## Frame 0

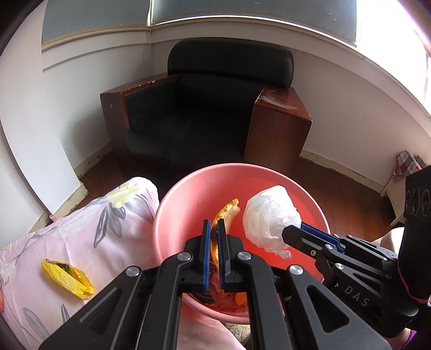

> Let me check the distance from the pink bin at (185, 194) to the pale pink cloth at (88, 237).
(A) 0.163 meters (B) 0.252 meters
(A)
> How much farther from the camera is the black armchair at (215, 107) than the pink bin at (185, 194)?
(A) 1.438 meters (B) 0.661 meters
(B)
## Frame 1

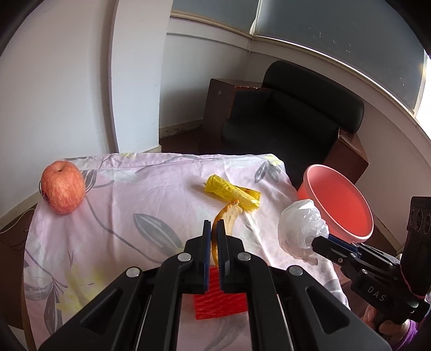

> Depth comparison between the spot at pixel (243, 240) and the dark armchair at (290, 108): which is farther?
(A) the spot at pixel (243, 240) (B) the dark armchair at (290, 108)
(B)
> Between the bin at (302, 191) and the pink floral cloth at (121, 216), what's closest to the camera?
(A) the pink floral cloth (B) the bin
(A)
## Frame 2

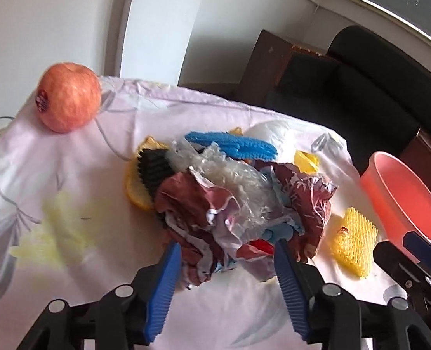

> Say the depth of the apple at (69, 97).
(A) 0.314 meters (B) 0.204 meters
(B)
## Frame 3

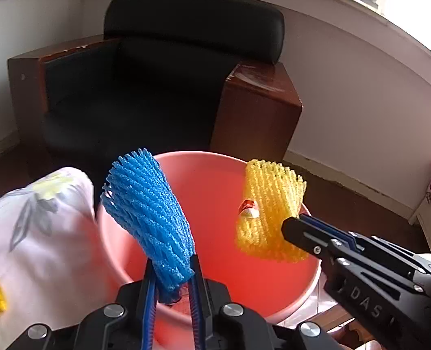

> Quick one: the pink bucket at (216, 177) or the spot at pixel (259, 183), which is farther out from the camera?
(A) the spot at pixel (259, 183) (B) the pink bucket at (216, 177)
(B)
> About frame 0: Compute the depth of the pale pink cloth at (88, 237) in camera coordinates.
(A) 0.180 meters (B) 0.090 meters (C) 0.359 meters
(A)
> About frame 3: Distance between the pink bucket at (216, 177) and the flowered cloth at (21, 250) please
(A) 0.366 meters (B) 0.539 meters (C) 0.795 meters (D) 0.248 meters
(D)
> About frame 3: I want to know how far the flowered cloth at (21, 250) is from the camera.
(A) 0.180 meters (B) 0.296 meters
(A)
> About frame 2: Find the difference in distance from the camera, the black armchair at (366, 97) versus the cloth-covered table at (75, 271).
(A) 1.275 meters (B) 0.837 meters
(B)
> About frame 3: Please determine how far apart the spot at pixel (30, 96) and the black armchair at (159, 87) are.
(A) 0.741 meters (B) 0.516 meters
(B)
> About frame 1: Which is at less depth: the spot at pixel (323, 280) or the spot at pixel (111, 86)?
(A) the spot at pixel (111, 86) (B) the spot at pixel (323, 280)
(B)
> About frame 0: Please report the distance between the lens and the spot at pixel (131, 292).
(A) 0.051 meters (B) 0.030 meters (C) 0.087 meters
(A)
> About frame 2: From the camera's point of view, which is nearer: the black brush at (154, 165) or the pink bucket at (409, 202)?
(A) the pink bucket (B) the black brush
(B)
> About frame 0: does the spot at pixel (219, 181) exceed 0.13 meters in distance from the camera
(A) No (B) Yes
(B)
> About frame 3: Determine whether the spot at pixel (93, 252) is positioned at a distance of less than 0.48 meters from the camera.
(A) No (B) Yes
(B)
